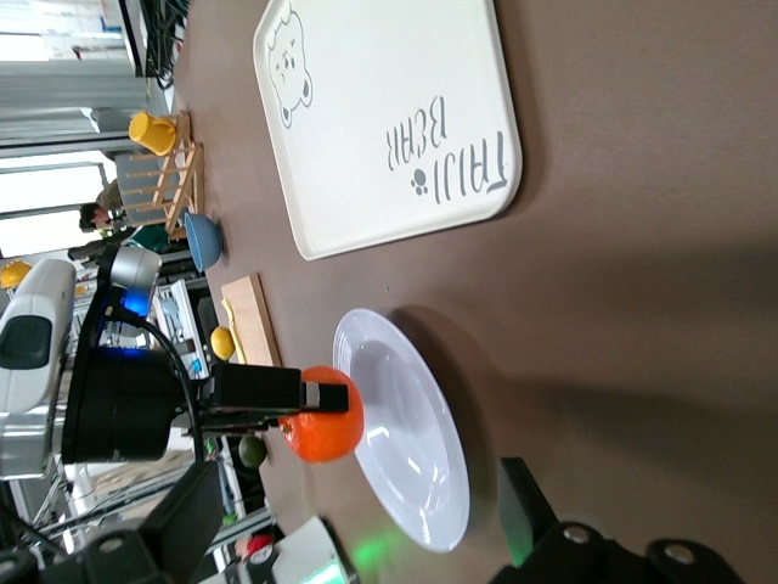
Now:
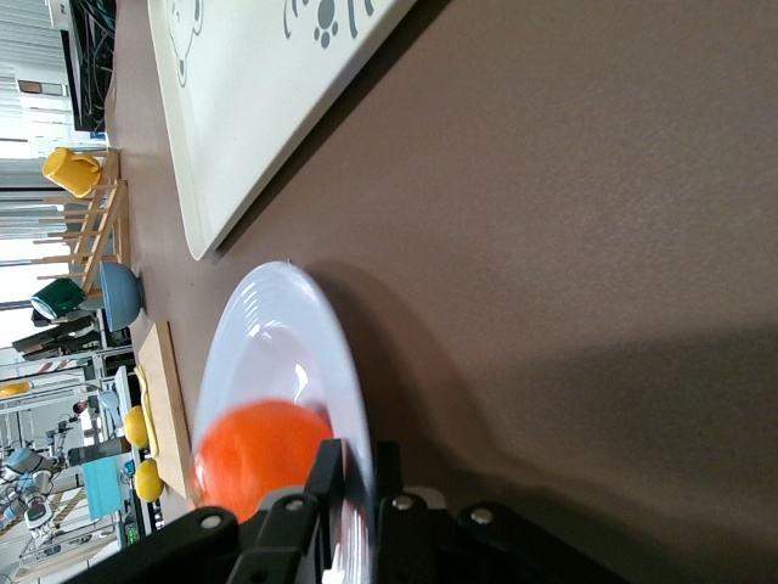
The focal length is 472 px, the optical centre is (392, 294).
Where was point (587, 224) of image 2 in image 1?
[542, 344]
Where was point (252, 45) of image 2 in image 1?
[360, 152]
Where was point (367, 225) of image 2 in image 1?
[441, 295]
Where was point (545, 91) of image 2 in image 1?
[529, 287]
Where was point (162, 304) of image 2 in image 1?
[251, 259]
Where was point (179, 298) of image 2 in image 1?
[273, 264]
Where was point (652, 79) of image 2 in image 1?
[565, 306]
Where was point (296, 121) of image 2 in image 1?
[395, 219]
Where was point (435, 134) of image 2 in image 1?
[481, 274]
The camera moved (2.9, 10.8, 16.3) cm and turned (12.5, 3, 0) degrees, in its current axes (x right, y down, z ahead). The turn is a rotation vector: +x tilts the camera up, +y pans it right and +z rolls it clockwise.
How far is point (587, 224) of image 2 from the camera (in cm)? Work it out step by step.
Same point in image 1: (542, 344)
Lens distortion: small
With the camera's turn undone = (542, 344) rotated by (-12.5, -3, 0) degrees = (522, 451)
Disparity in y = 451 - 224 = 227 px
Pixels from centre = 451 - 294 = 157 px
Depth = (focal length * move down - pixels from centre * move ahead) / disparity = (472 * 10.8 - 157 * 16.3) / 227 = (5097.6 - 2559.1) / 227 = 2538.5 / 227 = 11.2 cm
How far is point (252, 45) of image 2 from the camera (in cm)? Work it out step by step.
Same point in image 1: (360, 152)
Lens distortion: small
With the camera's turn undone = (360, 152) rotated by (-12.5, -3, 0) degrees = (337, 259)
Disparity in y = 259 - 45 = 214 px
Pixels from centre = 259 - 294 = -35 px
Depth = (focal length * move down - pixels from centre * move ahead) / disparity = (472 * 10.8 - (-35) * 16.3) / 214 = (5097.6 - (-570.5)) / 214 = 5668.1 / 214 = 26.5 cm
